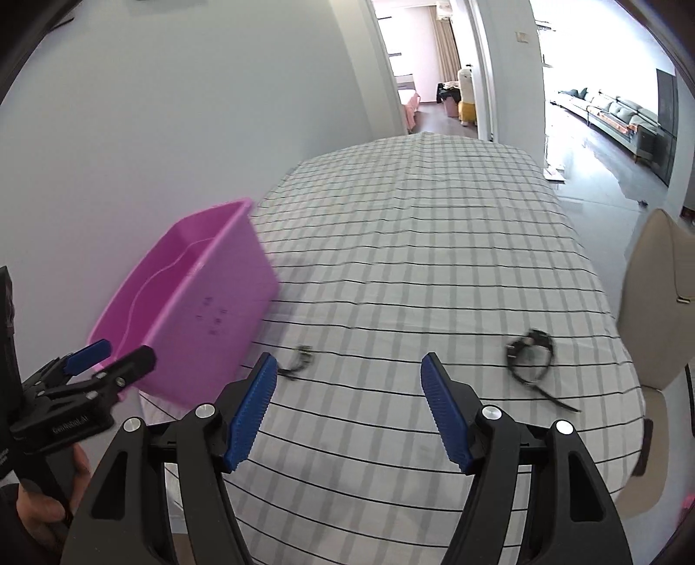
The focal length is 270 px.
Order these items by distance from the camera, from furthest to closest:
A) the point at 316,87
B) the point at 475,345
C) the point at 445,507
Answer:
1. the point at 316,87
2. the point at 475,345
3. the point at 445,507

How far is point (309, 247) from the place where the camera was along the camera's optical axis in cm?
58.4

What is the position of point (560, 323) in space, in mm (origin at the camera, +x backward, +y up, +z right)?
(-309, -40, 321)

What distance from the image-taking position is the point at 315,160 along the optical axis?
3.285ft

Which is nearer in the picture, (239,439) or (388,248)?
(239,439)

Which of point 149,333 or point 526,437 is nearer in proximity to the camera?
point 526,437

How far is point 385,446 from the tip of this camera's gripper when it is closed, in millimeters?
215

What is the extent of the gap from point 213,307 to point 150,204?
0.367 m

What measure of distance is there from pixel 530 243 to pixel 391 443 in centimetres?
43.2

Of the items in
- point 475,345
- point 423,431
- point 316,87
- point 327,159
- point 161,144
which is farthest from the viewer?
point 316,87

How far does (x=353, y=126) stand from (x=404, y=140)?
2.833 ft

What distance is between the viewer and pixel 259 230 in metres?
0.713

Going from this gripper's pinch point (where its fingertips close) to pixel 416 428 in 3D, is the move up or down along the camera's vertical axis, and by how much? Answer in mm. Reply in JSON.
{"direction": "down", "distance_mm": 123}

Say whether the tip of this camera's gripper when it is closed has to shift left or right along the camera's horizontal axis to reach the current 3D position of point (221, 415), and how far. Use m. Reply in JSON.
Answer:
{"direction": "left", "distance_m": 0.042}

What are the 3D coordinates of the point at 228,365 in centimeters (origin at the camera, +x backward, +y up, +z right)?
(-37.9, -10.7, -18.8)

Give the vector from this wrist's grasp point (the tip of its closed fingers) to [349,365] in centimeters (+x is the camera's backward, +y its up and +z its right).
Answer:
(-24.1, -6.1, 0.0)

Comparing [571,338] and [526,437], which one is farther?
[571,338]

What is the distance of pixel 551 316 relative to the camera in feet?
1.057

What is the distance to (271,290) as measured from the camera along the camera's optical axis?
1.606ft

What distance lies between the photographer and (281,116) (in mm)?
866

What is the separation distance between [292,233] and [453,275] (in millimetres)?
408

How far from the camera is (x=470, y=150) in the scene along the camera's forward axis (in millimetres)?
747

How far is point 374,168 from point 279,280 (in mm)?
506

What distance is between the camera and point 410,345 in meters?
0.366

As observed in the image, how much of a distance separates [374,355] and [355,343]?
3.6 centimetres

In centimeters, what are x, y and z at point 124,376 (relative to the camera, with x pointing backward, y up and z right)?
(-11.1, -4.7, -13.2)

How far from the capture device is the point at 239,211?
0.369 meters
